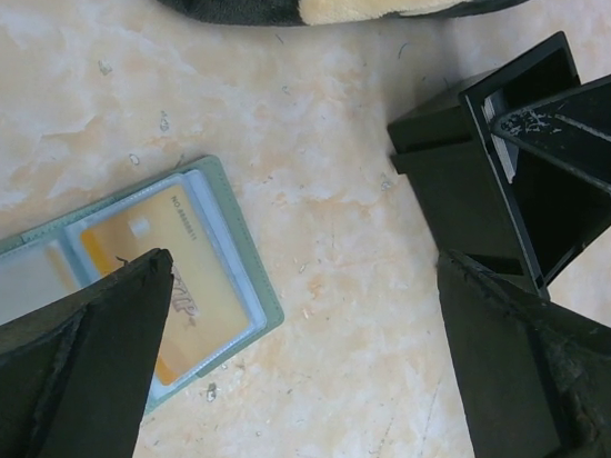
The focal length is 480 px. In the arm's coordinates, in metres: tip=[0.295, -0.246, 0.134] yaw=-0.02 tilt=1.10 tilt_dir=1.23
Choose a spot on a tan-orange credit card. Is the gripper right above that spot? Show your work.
Tan-orange credit card: at (159, 223)
Going straight down, the gripper lands at: (190, 262)
Gap right in the picture ≈ -0.016 m
Gap up in the picture ≈ 0.019 m
Picture right, in the arm's axes = (cos(yaw), sin(yaw)) = (cos(-0.02), sin(-0.02)) = (1.000, -0.020)
Picture up, in the arm's axes = (-sin(yaw), cos(yaw)) = (0.020, 1.000)
Move = gap right · picture right + gap up · picture up = -0.016 · (1.000, -0.020) + 0.019 · (0.020, 1.000) = (-0.016, 0.019) m
New position = tip + move = (0.295, -0.246) + (-0.016, 0.019) = (0.279, -0.227) m
Length of the move = √((-0.016)² + 0.019²) = 0.025 m
Lined up (within 0.02 m)? 0.025 ≥ 0.02, so no
